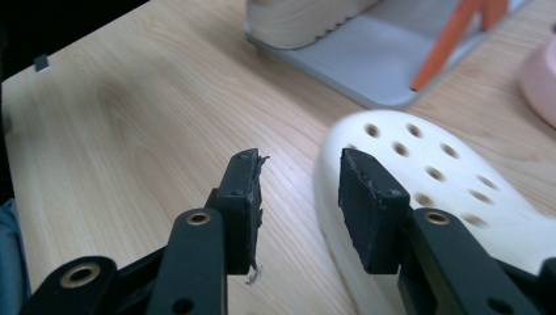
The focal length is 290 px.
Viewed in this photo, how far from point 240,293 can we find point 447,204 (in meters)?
0.144

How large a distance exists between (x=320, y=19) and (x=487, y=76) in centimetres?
17.1

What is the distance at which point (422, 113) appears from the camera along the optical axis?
9.79 inches

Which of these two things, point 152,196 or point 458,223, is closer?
point 458,223

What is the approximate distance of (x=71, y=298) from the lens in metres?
0.049

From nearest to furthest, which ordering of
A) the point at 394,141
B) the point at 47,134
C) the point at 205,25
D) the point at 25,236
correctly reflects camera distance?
the point at 394,141
the point at 25,236
the point at 47,134
the point at 205,25

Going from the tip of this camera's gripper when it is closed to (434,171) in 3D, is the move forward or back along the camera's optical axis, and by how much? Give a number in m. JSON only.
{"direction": "forward", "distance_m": 0.035}

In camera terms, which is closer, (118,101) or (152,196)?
(152,196)

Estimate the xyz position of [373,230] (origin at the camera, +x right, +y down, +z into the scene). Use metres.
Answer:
(0.025, 0.019, 0.075)

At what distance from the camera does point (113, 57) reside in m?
0.418

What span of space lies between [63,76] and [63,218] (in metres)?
0.260

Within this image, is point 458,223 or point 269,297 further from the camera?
point 269,297

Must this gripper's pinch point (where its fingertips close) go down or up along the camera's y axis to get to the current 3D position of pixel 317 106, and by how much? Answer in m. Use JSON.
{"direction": "up", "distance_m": 0.055}

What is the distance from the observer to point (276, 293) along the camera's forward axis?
0.189 metres

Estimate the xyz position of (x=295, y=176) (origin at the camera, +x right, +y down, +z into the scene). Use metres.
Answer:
(0.015, 0.016, 0.238)

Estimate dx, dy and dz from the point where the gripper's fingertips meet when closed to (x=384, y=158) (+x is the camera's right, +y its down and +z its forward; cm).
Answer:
(5.0, -0.6, 4.3)

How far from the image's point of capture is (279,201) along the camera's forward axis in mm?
227

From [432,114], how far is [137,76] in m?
0.351

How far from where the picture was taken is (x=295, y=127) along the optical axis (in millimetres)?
269

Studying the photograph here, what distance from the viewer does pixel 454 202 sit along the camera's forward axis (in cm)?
11.1

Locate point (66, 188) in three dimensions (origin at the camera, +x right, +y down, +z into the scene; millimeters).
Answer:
(-212, 31, 284)

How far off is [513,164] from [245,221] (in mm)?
224

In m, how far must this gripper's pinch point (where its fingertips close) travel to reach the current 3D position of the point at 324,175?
0.064

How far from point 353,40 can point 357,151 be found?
0.253 meters

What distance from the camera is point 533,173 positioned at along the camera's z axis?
20.0 centimetres

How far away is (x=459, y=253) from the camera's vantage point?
58 mm

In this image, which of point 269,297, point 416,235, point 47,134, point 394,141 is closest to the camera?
point 416,235
